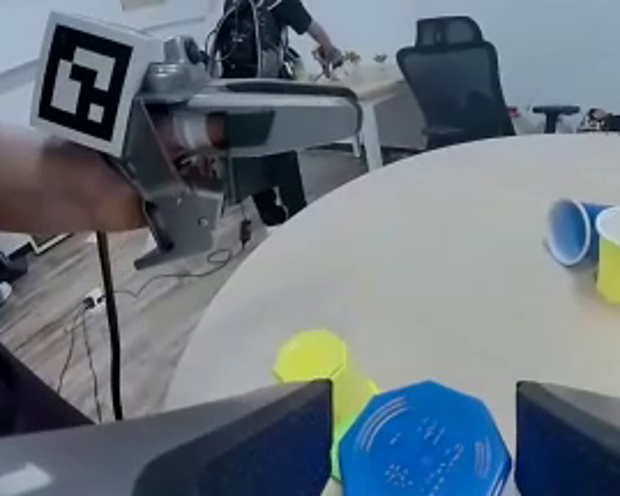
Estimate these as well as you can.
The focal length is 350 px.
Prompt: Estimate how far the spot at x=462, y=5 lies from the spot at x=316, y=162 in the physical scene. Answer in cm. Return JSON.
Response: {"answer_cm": 173.6}

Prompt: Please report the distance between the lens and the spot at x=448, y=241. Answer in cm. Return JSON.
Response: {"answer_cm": 40.7}

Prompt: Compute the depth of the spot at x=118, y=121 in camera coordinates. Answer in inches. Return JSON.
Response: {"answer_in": 7.2}

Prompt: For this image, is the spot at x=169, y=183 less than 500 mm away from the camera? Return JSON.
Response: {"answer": true}

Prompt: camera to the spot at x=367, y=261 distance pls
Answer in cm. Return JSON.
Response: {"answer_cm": 42.2}

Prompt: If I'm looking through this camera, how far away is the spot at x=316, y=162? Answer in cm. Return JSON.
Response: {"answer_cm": 301.7}

